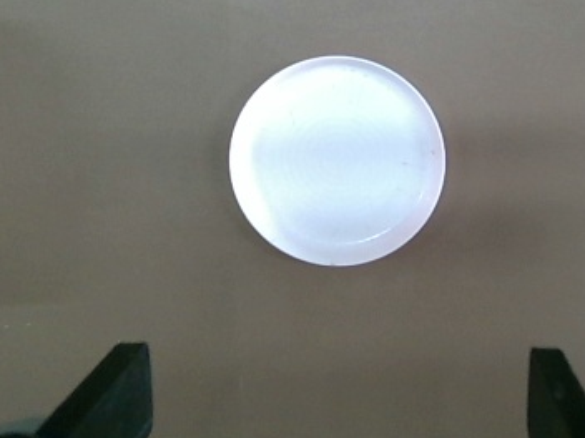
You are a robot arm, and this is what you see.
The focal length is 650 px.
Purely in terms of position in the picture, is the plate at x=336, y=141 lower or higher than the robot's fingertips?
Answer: higher
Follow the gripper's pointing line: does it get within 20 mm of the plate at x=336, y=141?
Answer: no
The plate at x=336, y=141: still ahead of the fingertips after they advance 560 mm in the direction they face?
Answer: no
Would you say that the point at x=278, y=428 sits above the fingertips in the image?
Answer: no
